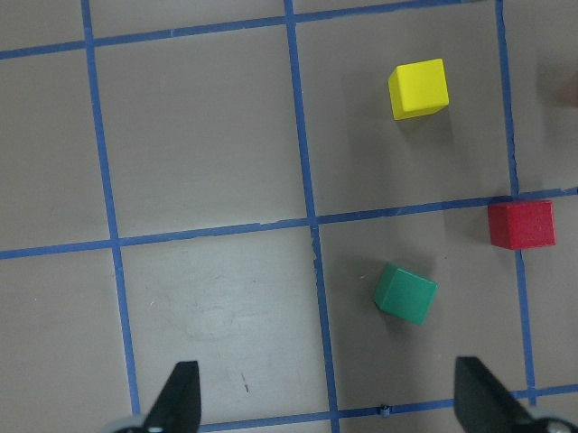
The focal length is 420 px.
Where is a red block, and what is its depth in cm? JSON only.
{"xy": [520, 225], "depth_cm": 44.7}
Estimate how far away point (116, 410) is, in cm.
51.1
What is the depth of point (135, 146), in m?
0.497
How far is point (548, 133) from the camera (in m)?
0.492
